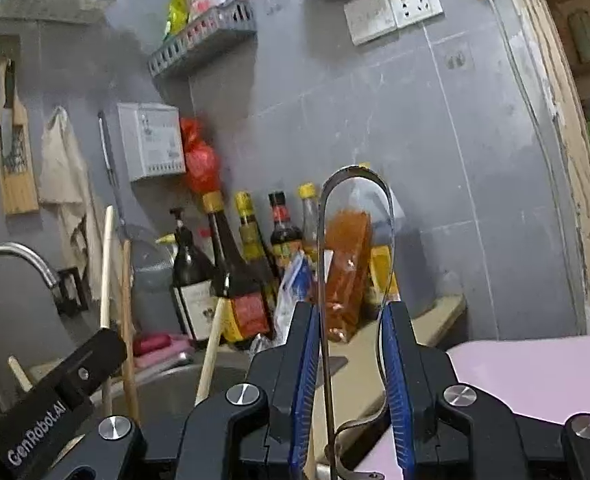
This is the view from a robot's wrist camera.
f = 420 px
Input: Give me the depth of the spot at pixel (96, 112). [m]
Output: 0.769
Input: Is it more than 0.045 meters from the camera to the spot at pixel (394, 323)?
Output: yes
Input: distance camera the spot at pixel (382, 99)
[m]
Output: 0.681
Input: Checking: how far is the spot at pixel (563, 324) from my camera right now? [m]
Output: 0.569
